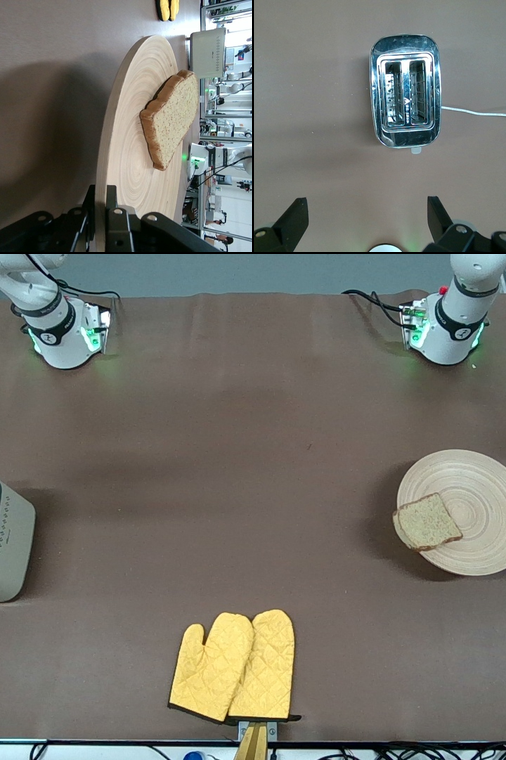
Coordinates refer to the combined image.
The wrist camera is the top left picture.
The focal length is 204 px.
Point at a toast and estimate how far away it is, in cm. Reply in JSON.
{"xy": [172, 120], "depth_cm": 29.8}
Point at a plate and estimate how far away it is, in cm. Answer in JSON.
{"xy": [126, 152], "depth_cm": 23.2}
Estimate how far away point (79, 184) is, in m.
0.267
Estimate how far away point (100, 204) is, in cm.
12.9
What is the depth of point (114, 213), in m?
0.117
